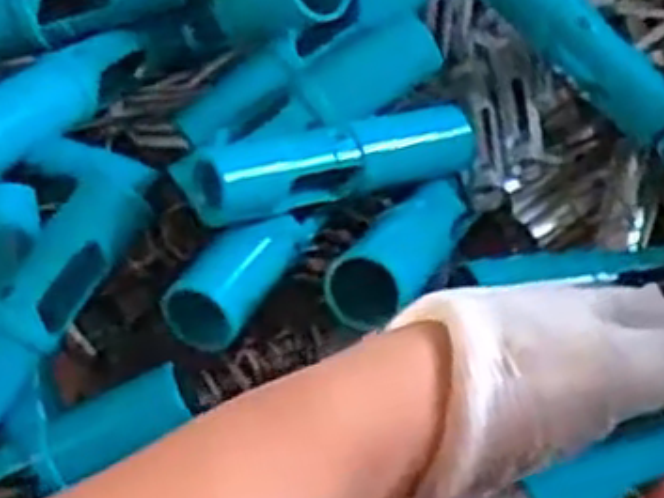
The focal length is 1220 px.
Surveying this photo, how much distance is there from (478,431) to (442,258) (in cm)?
18.3

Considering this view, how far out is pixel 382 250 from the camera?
1.576ft

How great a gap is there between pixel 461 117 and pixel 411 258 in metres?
0.07

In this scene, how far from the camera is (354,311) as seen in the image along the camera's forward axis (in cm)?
47.0

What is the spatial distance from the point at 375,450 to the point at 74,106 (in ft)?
0.87

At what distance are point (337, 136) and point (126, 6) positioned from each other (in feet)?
0.34

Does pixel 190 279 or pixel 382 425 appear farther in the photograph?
pixel 190 279

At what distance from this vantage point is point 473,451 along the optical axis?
0.31m

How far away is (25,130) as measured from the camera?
1.689 ft

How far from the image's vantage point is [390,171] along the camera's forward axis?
49.0 cm

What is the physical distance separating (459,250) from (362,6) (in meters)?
0.11

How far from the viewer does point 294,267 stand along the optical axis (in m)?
0.46

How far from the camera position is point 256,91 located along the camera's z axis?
49.0 cm

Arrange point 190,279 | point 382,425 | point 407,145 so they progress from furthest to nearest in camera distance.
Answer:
point 407,145 > point 190,279 > point 382,425

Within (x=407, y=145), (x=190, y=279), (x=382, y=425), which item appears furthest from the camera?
(x=407, y=145)

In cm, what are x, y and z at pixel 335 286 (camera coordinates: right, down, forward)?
(0.2, 1.4, 46.8)

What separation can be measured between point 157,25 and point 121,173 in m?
0.06

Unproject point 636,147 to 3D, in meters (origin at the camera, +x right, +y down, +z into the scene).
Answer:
(0.128, -0.043, 0.508)

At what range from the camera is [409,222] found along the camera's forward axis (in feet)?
1.60

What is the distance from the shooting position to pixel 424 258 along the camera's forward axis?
487mm

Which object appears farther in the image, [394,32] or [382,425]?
[394,32]

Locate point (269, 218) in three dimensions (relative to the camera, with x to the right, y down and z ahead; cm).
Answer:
(-2.3, -1.1, 46.0)
